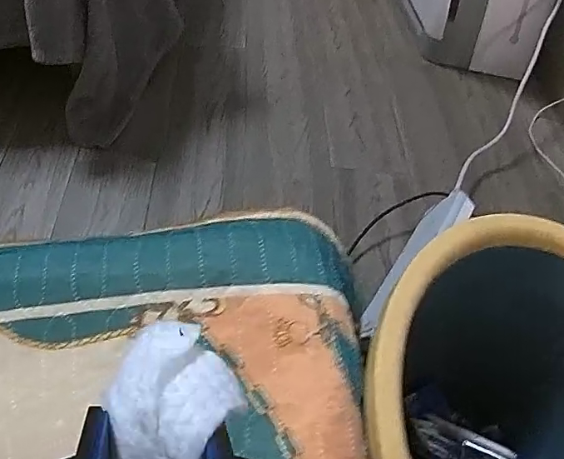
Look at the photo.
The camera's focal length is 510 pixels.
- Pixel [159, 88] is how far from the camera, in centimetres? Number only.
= 79.3
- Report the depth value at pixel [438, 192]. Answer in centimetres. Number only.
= 63.9
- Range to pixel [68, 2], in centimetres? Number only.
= 54.8
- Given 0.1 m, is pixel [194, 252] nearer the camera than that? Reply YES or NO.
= NO.
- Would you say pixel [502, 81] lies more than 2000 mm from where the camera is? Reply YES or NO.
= NO.
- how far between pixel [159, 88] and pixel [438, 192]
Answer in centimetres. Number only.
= 45.7
